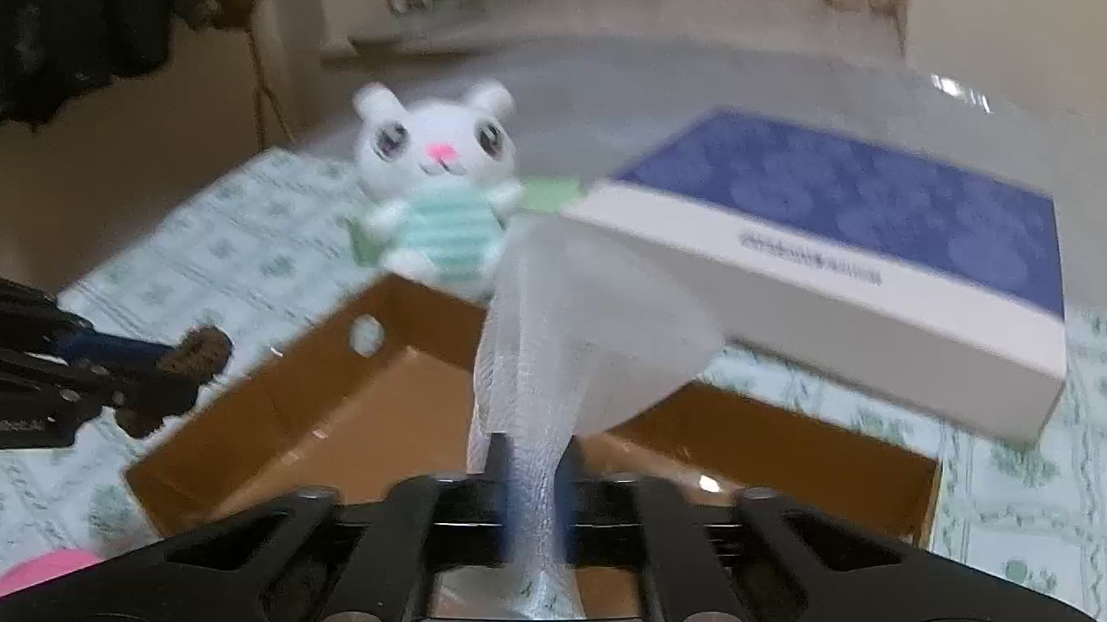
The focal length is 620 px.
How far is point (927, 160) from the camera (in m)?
0.461
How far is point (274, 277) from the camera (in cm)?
52.1
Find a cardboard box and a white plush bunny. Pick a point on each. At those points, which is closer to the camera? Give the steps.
Cardboard box: pixel (910, 277), depth ≈ 32.5 cm
White plush bunny: pixel (433, 161), depth ≈ 42.8 cm
Comparison: 32.5 < 42.8
Closer to the camera: cardboard box
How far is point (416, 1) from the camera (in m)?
1.603
